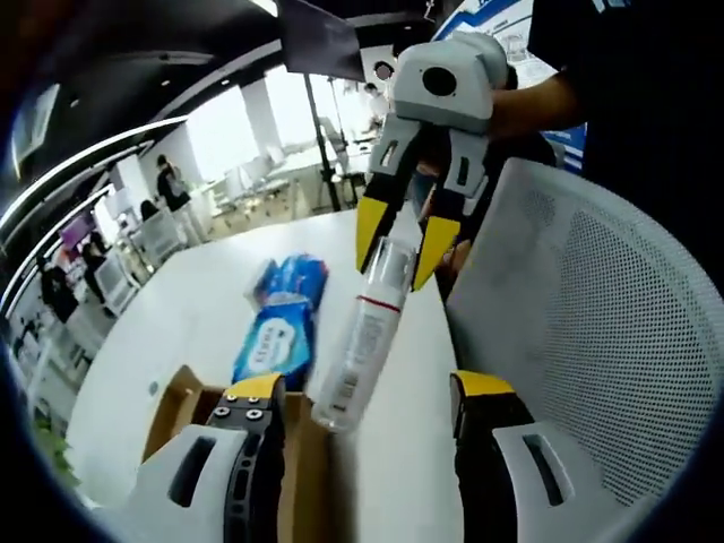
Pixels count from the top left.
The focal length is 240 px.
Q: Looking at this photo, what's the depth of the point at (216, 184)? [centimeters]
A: Approx. 360.3 cm
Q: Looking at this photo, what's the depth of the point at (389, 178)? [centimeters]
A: Approx. 15.6 cm
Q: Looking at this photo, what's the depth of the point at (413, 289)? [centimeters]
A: Approx. 14.4 cm
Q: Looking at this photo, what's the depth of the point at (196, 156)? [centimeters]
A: Approx. 401.8 cm
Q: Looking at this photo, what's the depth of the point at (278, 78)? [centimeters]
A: Approx. 340.6 cm
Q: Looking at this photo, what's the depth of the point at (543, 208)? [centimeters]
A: Approx. 20.1 cm
